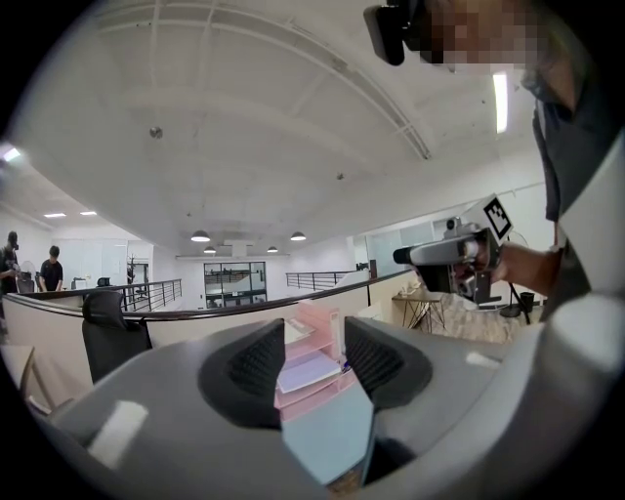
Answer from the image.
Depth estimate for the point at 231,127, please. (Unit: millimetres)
Close to 1908 mm.
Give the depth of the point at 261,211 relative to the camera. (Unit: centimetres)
About 503.1 cm from the camera.
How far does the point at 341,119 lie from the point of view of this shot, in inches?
80.6 in.
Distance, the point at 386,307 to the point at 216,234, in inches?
About 268.3 in apart.
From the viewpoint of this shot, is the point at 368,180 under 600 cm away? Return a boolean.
True
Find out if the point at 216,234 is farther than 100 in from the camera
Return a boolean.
True
